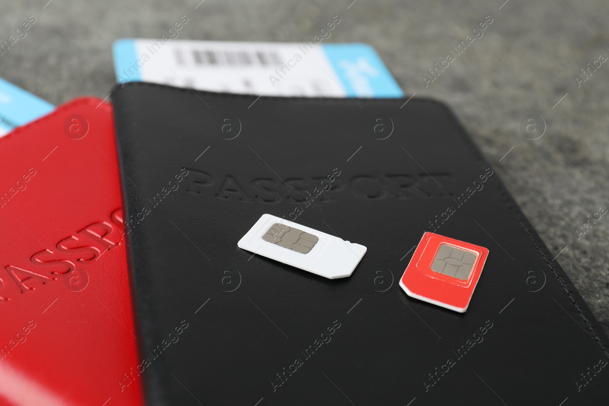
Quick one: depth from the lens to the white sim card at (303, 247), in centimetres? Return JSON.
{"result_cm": 15.2}
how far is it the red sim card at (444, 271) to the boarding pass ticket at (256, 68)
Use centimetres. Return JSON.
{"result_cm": 11.3}
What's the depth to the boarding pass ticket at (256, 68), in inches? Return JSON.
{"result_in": 9.4}
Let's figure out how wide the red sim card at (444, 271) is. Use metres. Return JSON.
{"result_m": 0.017}
